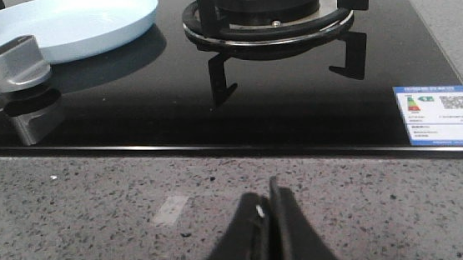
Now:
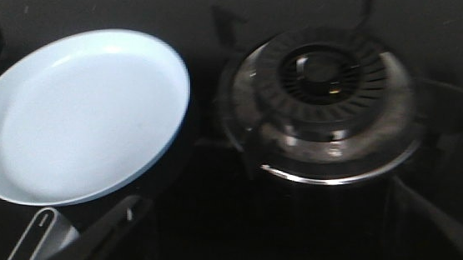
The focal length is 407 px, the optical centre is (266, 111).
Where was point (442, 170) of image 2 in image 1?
[365, 37]
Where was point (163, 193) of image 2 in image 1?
[127, 64]
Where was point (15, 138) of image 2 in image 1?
hidden
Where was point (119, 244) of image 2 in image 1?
on the gripper
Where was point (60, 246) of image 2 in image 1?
[32, 55]
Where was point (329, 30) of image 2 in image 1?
out of view
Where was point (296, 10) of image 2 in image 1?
out of view
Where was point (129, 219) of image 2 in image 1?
on the gripper
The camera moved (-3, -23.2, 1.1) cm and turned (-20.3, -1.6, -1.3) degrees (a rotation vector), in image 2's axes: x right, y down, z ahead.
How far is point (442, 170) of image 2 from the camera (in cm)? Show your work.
Match in image 1: (365, 37)
Lens distortion: small
With the camera's turn undone = (365, 37) rotated by (20.3, 1.6, 1.3) degrees = (396, -128)
Shift in y = -128 − 170 = -298 px
Pixels from centre = -128 − 111 = -239 px
Depth = (focal length × move down − pixels from centre × move ahead) / shift = (407 × (-23.2) − (-239) × 1.1) / (-298) = (-9442.4 − (-262.9)) / (-298) = -9179.5 / (-298) = 30.8 cm
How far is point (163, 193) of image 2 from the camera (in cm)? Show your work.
Match in image 1: (127, 64)
Lens distortion: small
With the camera's turn undone = (127, 64) rotated by (20.3, 1.6, 1.3) degrees = (128, -98)
Shift in y = -98 − 193 = -291 px
Pixels from centre = -98 − 111 = -209 px
Depth = (focal length × move down − pixels from centre × move ahead) / shift = (407 × (-23.2) − (-209) × 1.1) / (-291) = (-9442.4 − (-229.9)) / (-291) = -9212.5 / (-291) = 31.7 cm
